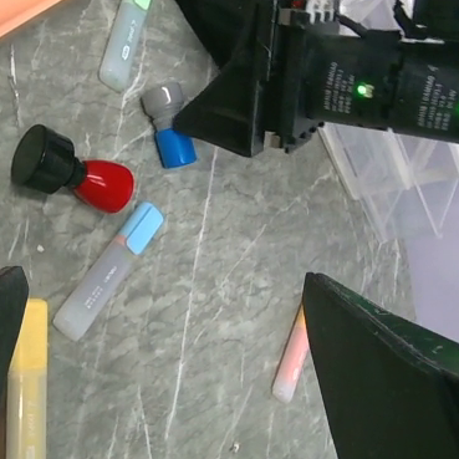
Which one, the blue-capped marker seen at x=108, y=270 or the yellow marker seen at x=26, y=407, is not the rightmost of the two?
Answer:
The yellow marker
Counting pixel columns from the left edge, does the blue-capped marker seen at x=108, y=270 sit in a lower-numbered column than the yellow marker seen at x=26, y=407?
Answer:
No
